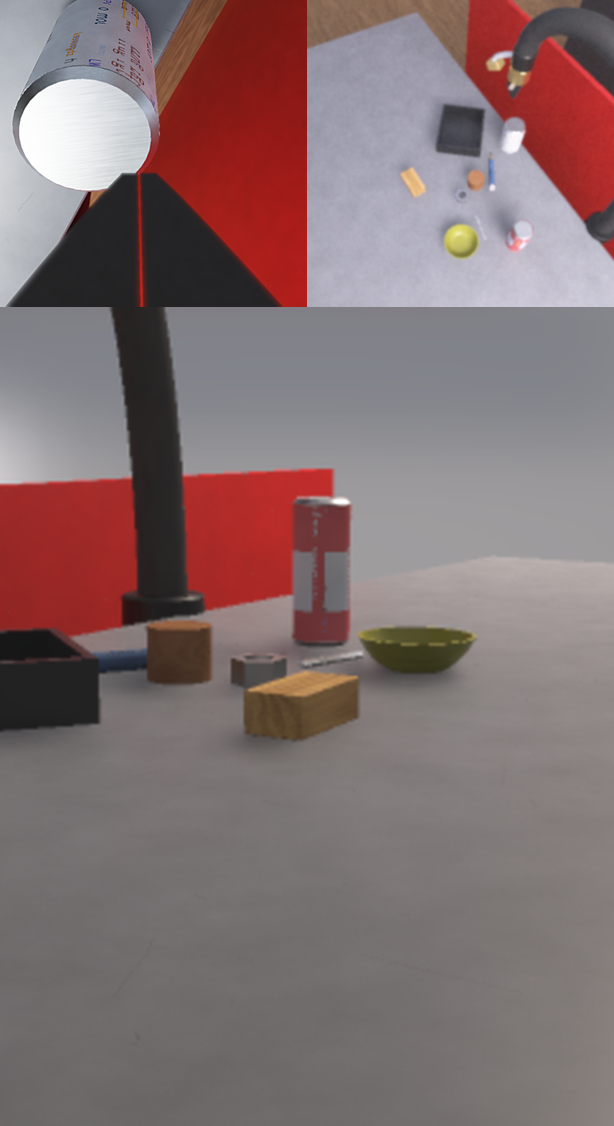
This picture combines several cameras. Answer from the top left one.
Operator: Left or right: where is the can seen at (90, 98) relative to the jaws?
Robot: Left!
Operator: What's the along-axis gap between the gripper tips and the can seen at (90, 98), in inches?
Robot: The can seen at (90, 98): 3.3in.
